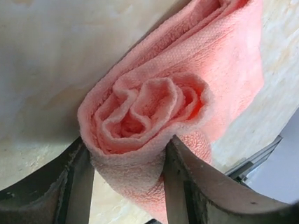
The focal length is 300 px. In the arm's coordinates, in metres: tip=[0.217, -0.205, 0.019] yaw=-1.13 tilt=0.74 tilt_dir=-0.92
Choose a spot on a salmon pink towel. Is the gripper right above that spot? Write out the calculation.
Salmon pink towel: at (162, 100)
Where the gripper would land: (109, 123)
Error right in the picture: about 0.010 m
Error up in the picture: about 0.028 m
Picture right, in the arm's axes = (cos(yaw), sin(yaw)) = (cos(-1.13), sin(-1.13)) = (0.427, -0.904)
Picture up, in the arm's axes = (-sin(yaw), cos(yaw)) = (0.904, 0.427)
Move = error right * picture right + error up * picture up = 0.010 * (0.427, -0.904) + 0.028 * (0.904, 0.427) = (0.030, 0.003) m
Goal = tip + move = (0.217, -0.205) + (0.030, 0.003) = (0.247, -0.202) m
Length of the move = sqrt(0.030^2 + 0.003^2) = 0.030 m
Lined up (within 0.02 m)? 0.030 >= 0.02, so no
